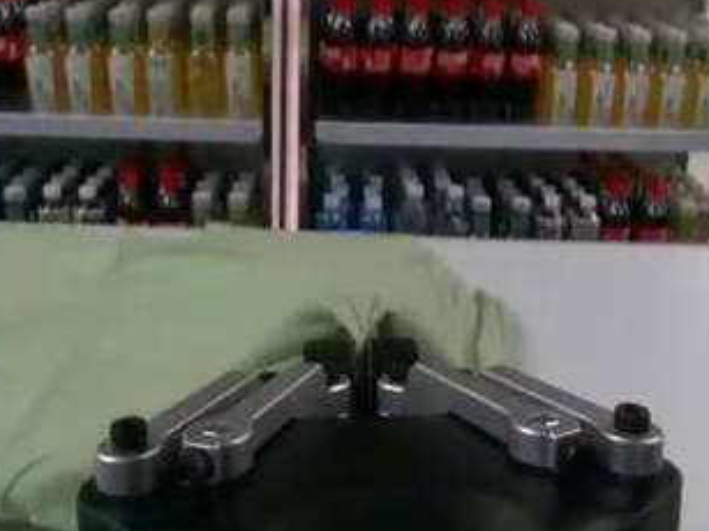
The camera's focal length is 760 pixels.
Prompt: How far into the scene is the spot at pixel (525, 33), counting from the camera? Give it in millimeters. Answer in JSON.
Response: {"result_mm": 1437}

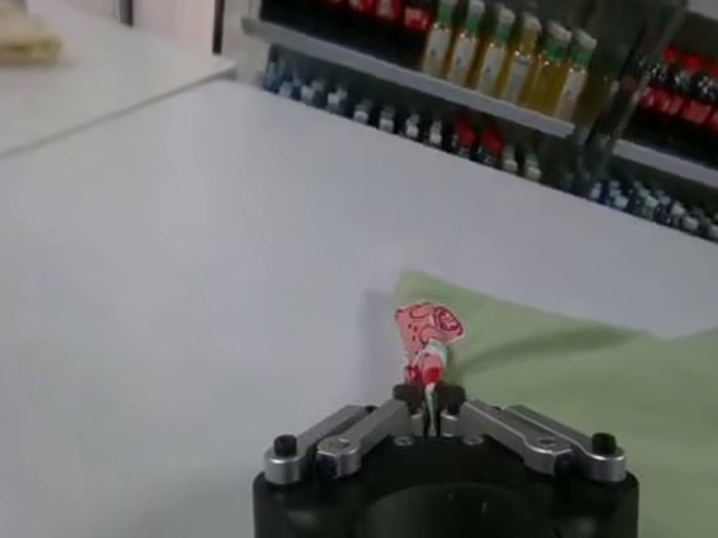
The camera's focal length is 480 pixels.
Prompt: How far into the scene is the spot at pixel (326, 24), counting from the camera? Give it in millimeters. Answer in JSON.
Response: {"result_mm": 1218}

